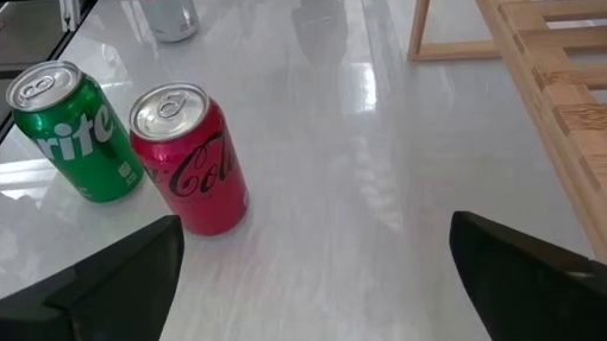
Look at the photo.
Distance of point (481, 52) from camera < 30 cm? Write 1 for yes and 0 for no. 0
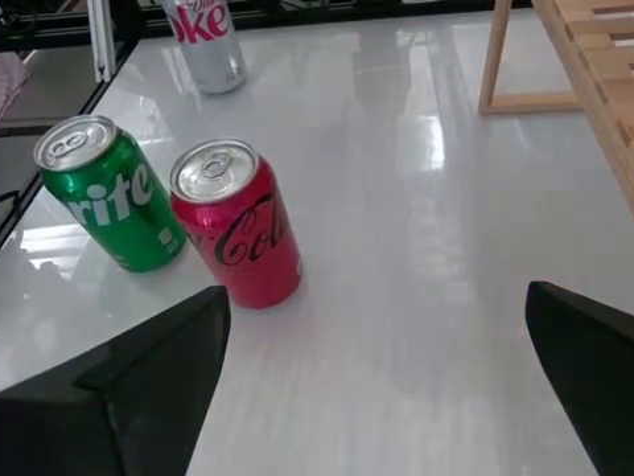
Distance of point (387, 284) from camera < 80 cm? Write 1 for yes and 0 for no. 1
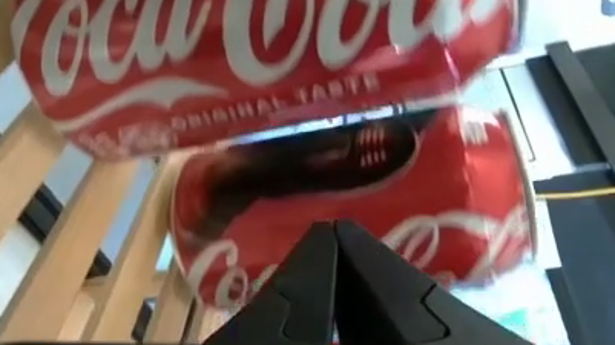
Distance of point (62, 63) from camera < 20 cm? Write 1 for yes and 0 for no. 1
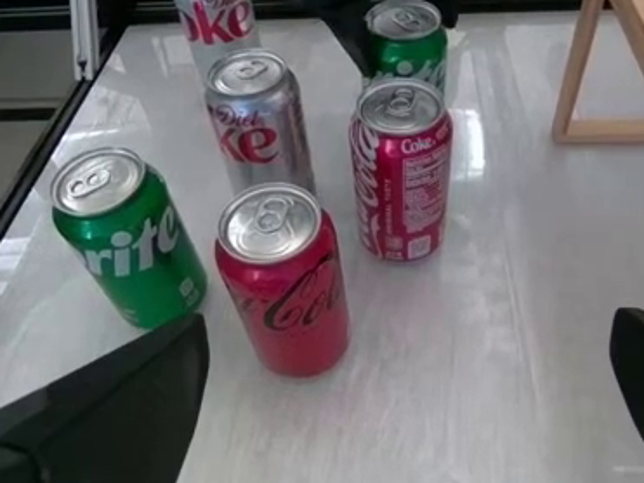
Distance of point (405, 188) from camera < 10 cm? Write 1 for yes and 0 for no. 0
